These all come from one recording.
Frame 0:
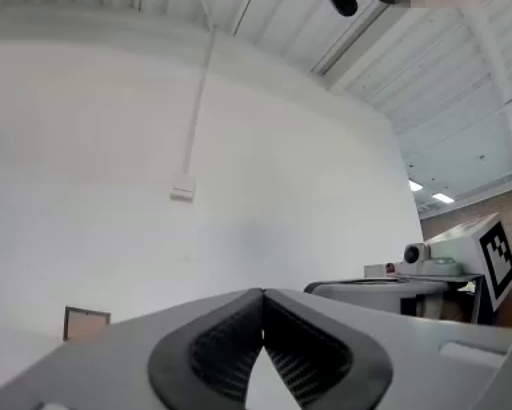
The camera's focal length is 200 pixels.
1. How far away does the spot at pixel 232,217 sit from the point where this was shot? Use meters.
Approximately 0.867 m
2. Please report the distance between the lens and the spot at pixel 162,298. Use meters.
Approximately 0.658 m
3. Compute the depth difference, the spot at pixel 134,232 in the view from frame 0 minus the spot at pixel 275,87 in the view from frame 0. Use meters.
Approximately -0.593 m
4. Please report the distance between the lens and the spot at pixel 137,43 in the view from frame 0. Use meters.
Approximately 0.909 m
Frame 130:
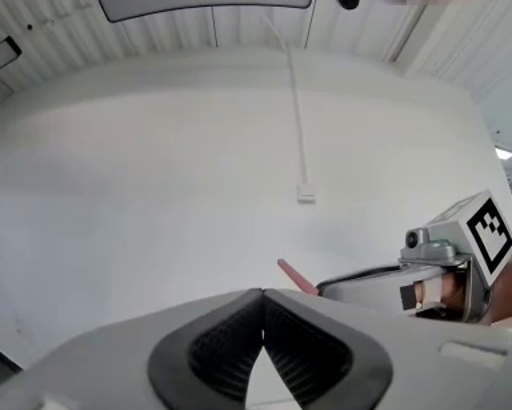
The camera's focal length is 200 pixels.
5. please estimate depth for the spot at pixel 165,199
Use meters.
Approximately 1.027 m
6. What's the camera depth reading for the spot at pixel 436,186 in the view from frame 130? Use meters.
Approximately 1.064 m
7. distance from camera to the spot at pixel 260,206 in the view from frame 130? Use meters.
Approximately 1.021 m
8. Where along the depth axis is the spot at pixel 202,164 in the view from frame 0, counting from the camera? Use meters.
Approximately 0.876 m
